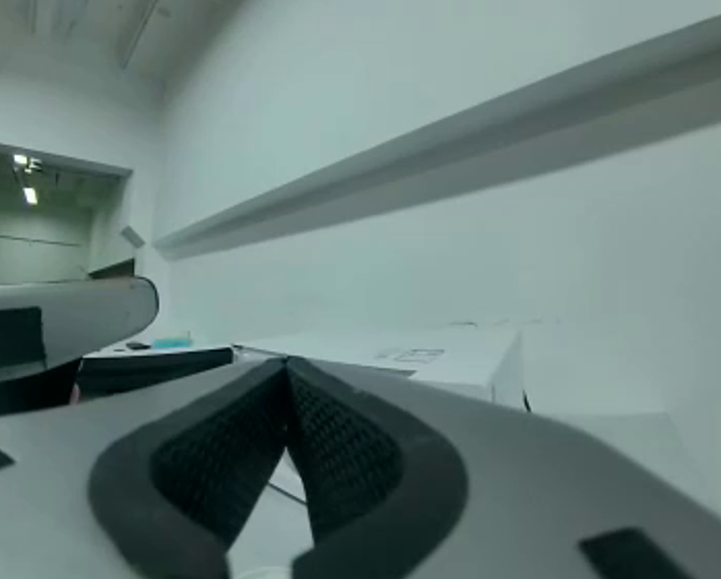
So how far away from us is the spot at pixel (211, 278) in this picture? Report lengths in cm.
It's about 167.1 cm away.

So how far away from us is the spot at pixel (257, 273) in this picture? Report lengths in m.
1.381 m from the camera.

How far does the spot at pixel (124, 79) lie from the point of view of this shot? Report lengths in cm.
I'd estimate 176.2 cm.

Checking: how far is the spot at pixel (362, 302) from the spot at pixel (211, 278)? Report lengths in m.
I'd say 1.069 m.

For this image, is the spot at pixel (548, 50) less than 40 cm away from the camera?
no

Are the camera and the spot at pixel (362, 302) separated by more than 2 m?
no

